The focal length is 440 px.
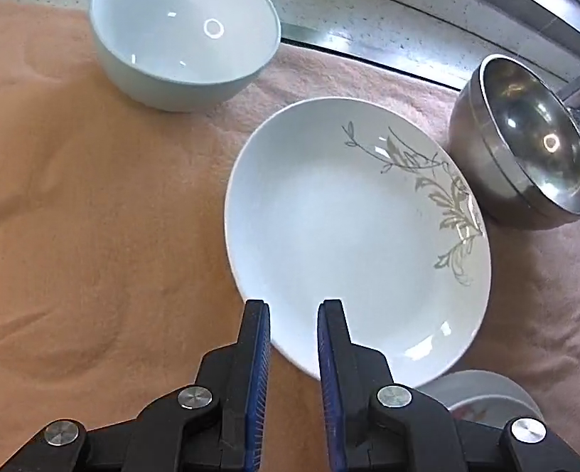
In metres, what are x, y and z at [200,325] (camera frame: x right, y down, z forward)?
(-0.046, 0.046, 0.219)

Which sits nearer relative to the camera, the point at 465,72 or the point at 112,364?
the point at 112,364

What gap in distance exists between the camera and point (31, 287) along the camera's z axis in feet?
0.624

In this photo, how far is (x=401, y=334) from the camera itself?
0.257 meters

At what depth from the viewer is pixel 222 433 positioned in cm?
7.2

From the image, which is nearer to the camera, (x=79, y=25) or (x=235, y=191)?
(x=235, y=191)

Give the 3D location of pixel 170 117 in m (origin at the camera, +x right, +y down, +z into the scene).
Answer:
(-0.072, -0.070, 0.249)

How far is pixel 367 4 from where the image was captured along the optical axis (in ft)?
1.380

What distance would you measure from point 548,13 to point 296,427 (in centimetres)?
57.3

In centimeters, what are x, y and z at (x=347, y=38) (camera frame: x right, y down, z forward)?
(5.6, -18.7, 38.5)

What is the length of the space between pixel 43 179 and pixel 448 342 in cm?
25.0

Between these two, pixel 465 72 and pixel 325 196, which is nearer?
pixel 325 196

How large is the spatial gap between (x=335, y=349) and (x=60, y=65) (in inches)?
9.48

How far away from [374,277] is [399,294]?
21 mm

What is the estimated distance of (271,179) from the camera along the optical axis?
0.253 m

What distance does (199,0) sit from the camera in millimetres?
241

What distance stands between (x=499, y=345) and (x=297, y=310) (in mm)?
165

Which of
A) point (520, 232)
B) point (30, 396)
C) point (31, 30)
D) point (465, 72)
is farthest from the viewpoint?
point (465, 72)

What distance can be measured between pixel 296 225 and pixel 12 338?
0.170m

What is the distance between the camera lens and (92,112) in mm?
230

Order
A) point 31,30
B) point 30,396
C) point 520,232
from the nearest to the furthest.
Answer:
point 30,396
point 31,30
point 520,232

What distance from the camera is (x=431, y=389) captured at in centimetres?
22.7

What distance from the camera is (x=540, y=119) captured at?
327 mm
